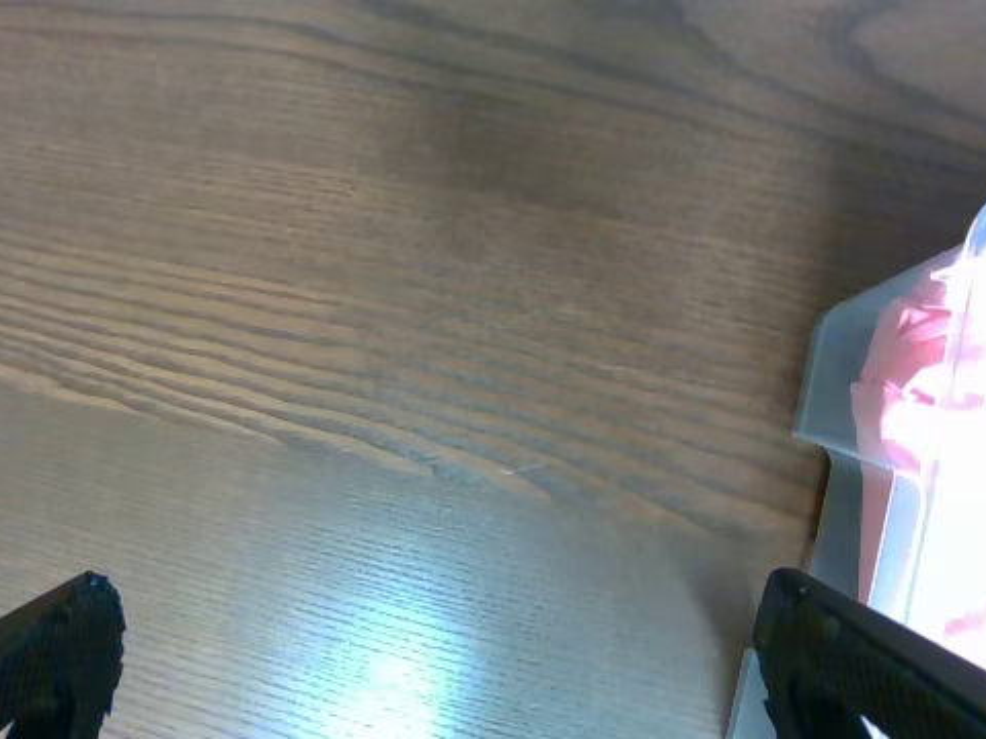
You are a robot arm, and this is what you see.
- Compute the distance from the fingertips to the pink cloth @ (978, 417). Use centimetres. No need to be exact. Answer in a sentence.
- The straight-line distance between the gripper tips and the pink cloth is 21 cm.
